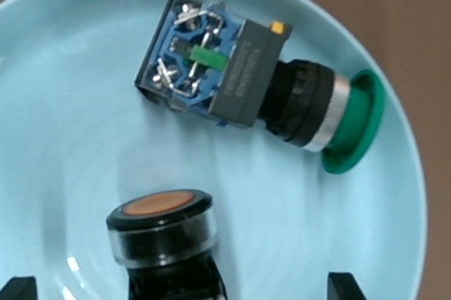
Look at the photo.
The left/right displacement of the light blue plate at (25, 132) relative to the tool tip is 5.5 centimetres to the left.
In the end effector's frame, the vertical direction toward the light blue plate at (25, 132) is up.
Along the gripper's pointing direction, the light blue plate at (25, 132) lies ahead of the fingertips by 0.8 centimetres.
